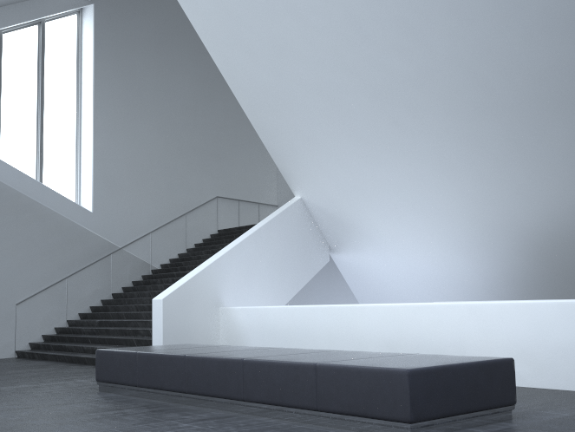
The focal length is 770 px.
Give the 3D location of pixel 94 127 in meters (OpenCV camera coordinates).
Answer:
(-5.28, -2.44, 21.30)

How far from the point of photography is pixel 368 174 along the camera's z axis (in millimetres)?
15649

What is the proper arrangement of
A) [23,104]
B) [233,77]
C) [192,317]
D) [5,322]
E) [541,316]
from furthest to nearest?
1. [23,104]
2. [5,322]
3. [233,77]
4. [192,317]
5. [541,316]

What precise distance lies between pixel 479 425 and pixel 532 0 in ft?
17.4

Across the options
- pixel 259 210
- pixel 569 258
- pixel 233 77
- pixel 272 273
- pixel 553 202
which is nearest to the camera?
pixel 553 202

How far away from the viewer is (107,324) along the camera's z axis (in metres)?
18.2

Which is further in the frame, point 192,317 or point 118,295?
point 118,295

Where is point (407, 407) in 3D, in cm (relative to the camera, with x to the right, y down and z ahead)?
(98, 156, 624)

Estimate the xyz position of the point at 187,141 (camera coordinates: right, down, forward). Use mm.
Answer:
(-3140, -2339, 24359)

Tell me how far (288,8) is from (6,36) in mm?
10228

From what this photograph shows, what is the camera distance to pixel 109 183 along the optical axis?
21563 millimetres

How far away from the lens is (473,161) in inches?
507

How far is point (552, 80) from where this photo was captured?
400 inches

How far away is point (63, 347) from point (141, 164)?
6.90 meters

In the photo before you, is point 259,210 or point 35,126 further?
point 259,210

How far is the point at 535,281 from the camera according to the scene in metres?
14.7

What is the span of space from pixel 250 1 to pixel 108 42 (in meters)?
9.75

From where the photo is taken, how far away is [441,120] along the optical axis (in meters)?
12.5

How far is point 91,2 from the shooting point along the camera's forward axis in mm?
21572

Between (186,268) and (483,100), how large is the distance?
11.7m

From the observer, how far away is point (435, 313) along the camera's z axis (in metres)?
10.9

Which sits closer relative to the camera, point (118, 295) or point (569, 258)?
point (569, 258)

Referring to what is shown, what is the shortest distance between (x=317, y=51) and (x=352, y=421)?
7.98 meters
